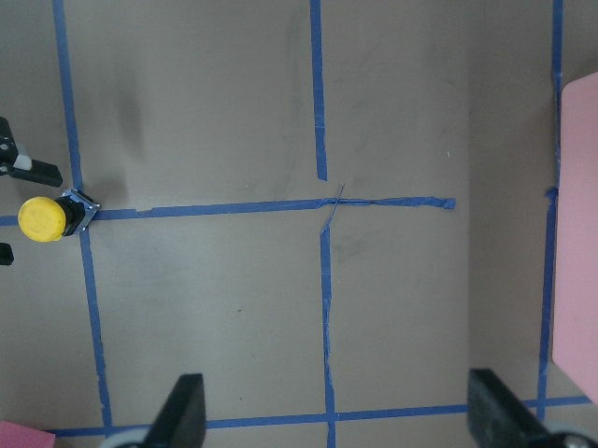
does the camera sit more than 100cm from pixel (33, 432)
no

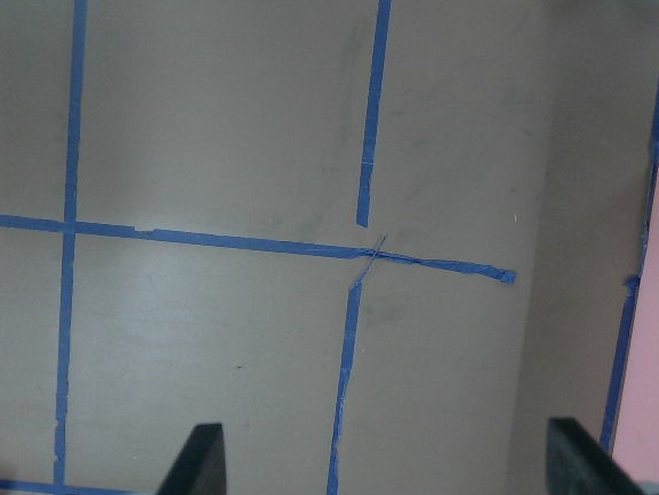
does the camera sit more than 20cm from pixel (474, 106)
yes

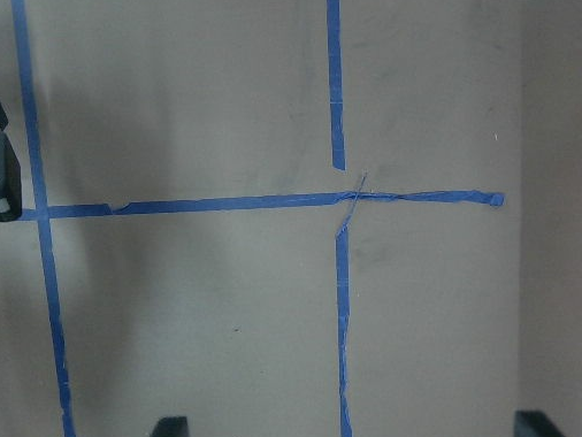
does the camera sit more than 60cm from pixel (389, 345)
no

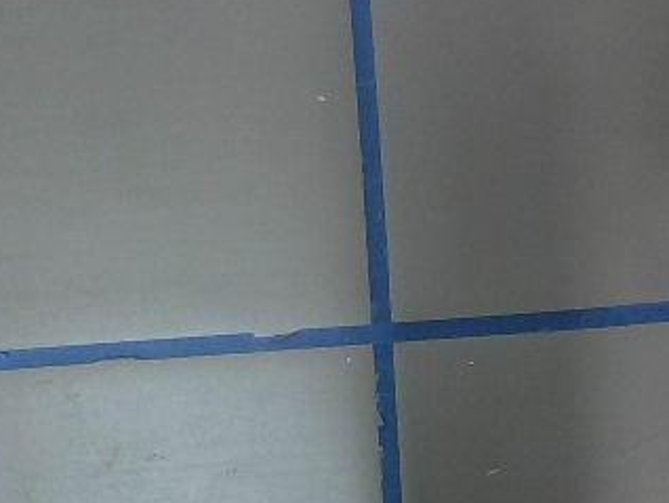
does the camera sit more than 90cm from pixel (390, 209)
no

